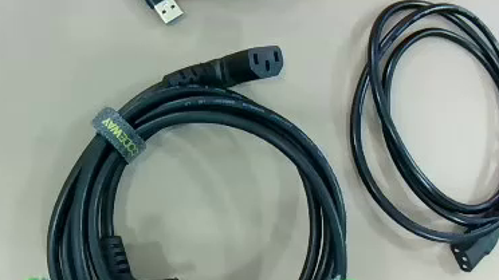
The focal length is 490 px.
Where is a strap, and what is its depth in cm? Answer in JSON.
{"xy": [114, 135], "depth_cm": 22.5}
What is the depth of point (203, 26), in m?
0.272
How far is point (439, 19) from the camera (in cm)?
30.5
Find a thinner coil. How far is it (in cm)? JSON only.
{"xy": [369, 110], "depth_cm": 28.5}
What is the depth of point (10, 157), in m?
0.245
